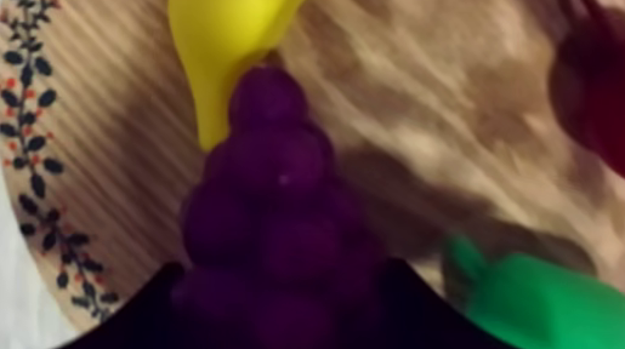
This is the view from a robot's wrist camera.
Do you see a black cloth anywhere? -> no
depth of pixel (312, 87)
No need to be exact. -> about 0.13 metres
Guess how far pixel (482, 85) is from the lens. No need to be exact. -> about 0.13 metres
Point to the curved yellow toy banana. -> (232, 5)
